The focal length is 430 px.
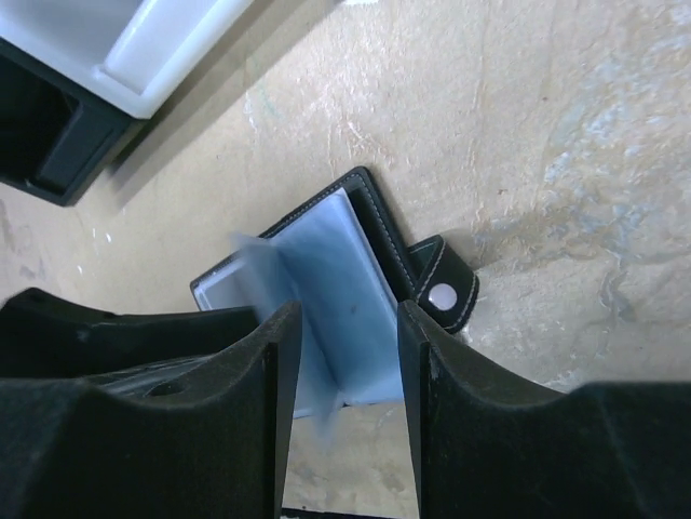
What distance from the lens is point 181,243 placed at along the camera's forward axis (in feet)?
0.901

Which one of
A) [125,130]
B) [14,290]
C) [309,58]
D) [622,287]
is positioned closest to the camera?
[622,287]

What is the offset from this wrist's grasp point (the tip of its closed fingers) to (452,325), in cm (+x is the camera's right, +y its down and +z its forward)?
(4.0, 0.8, 1.6)

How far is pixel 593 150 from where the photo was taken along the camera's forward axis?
0.446 ft

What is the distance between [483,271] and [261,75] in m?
0.137

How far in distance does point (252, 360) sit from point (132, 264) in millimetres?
269

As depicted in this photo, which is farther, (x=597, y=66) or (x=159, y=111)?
(x=159, y=111)

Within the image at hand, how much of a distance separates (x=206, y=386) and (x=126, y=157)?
259mm

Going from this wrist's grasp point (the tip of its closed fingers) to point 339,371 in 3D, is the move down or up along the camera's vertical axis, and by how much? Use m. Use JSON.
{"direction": "down", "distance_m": 0.037}

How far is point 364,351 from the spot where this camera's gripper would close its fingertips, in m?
0.054

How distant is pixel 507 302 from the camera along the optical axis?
166 mm

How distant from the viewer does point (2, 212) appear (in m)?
0.435

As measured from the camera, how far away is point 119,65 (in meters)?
0.188

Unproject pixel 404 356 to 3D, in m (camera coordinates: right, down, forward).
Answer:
(0.016, 0.028, 0.129)

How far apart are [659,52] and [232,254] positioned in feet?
0.681

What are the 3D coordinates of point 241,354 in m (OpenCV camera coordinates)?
(-0.025, 0.020, 0.096)

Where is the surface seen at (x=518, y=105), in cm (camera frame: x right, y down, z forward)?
(5.7, -5.5, 14.4)

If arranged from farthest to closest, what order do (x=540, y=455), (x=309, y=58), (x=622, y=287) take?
(x=309, y=58), (x=622, y=287), (x=540, y=455)

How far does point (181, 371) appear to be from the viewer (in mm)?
145

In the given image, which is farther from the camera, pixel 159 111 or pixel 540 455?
pixel 159 111

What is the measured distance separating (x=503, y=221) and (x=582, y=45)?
6.1 centimetres

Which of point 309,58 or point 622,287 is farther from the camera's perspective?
point 309,58

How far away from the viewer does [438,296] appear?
162mm

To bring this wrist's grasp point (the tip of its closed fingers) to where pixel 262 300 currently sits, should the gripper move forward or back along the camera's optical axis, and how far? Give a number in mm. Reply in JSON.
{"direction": "forward", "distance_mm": 46}

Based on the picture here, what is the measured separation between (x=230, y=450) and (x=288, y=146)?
0.543 feet

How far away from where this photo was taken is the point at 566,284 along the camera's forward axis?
0.499ft

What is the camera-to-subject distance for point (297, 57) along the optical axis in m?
0.188
